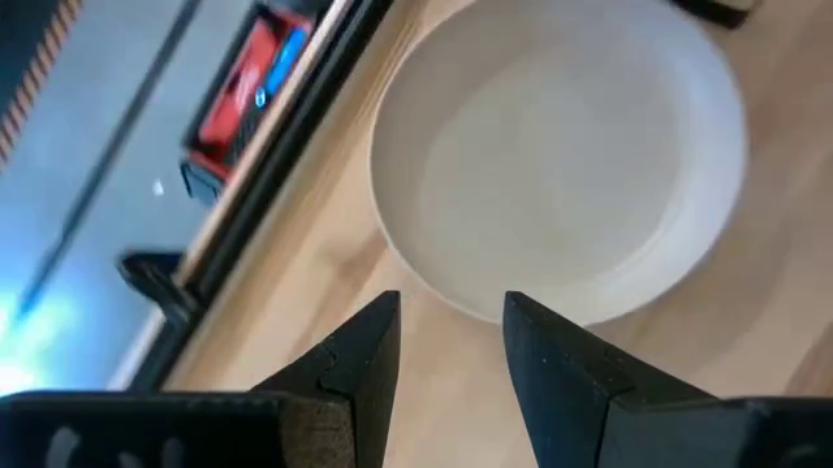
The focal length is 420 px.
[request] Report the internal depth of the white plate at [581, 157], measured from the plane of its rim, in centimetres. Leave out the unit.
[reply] 3.0
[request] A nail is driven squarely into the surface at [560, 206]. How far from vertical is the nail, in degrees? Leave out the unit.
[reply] 1
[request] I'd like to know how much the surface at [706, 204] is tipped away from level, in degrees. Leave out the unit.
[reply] 47
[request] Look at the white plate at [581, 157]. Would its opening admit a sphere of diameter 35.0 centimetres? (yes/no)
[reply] no
